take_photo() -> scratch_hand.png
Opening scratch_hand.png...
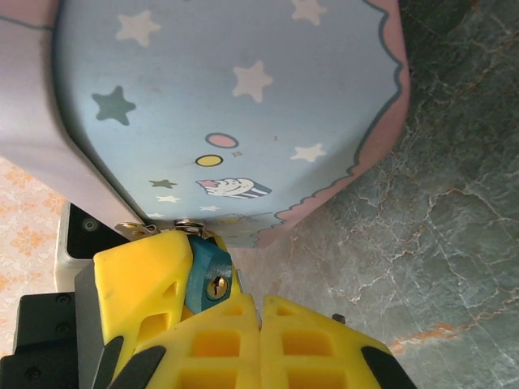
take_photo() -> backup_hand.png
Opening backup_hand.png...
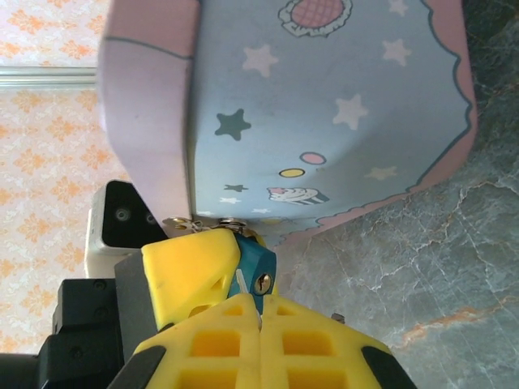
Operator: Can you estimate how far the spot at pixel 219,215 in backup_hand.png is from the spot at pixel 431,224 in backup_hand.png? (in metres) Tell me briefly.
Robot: It's about 0.094 m.
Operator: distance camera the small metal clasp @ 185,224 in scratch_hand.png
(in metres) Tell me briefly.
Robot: It's 0.114 m away.
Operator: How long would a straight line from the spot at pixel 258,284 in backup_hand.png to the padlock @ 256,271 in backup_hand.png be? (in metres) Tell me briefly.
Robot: Roughly 0.007 m in a straight line.
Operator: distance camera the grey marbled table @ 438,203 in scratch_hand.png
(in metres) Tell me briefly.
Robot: About 0.113 m.
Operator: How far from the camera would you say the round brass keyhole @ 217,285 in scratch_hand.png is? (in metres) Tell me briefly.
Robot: Around 0.112 m.
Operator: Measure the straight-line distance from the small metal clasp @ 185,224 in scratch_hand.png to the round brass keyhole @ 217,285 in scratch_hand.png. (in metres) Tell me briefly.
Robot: My estimate is 0.025 m.
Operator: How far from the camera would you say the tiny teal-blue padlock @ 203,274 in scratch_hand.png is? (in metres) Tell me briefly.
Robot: Looks like 0.107 m.
